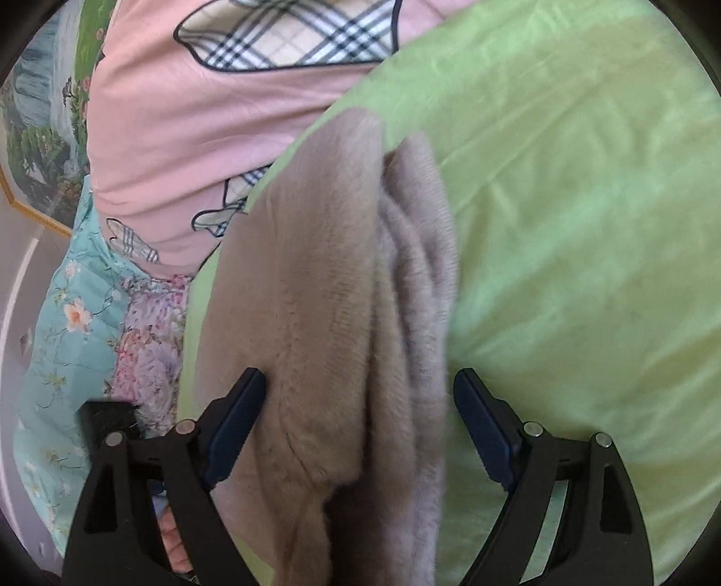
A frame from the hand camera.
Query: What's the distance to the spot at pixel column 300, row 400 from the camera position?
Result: around 97 mm
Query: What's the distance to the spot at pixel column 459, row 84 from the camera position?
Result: around 124 mm
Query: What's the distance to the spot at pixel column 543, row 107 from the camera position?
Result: around 84 mm
